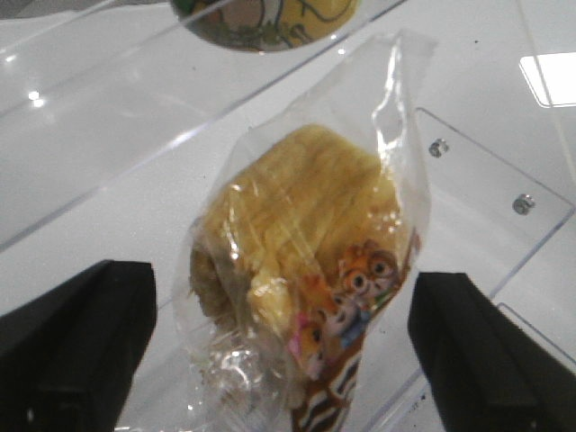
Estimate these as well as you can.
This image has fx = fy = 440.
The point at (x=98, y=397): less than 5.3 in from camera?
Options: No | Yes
Yes
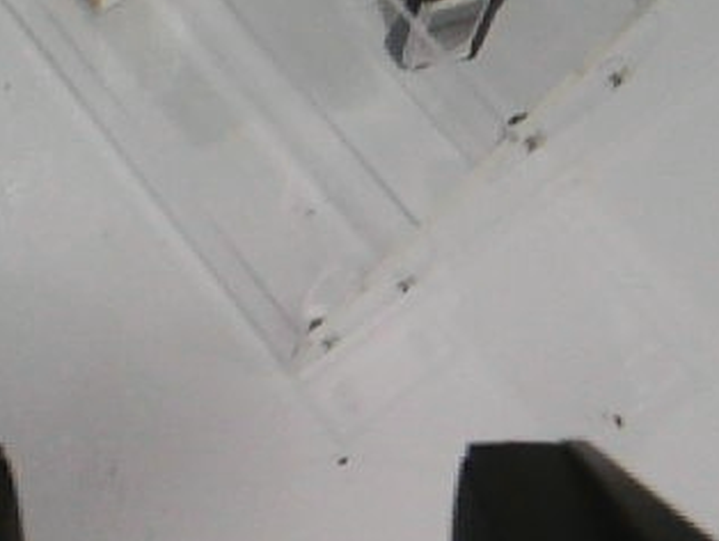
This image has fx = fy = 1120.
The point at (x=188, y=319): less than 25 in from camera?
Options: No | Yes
Yes
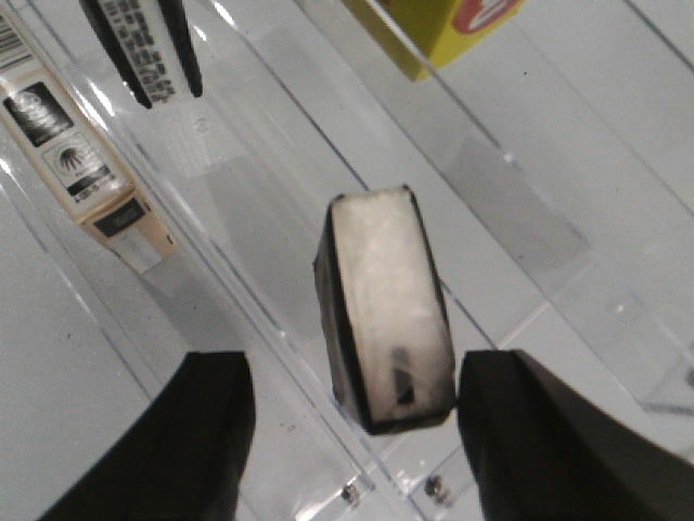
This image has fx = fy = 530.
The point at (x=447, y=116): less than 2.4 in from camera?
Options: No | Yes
No
